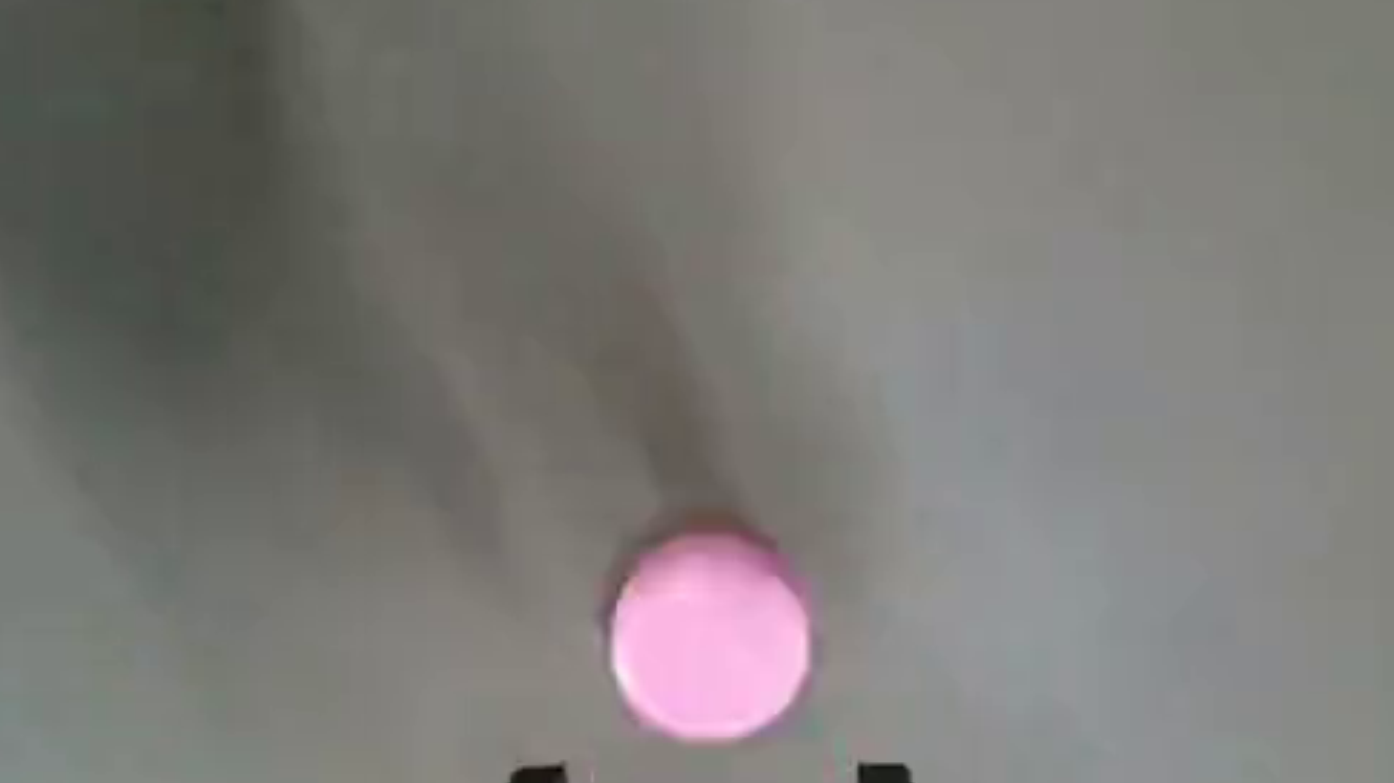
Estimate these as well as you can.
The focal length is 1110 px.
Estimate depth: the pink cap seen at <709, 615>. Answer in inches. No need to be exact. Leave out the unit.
8
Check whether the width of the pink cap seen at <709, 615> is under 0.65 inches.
no
